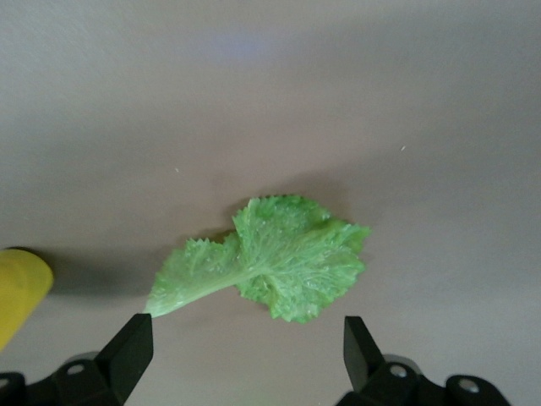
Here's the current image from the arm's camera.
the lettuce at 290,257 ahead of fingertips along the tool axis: 0.08 meters
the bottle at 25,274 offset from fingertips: 0.16 meters to the left, 0.00 meters up, 0.07 meters forward
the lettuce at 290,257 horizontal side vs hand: Right
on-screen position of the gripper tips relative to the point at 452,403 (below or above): Above
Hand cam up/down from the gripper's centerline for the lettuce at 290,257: Up
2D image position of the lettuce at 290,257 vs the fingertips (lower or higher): Higher
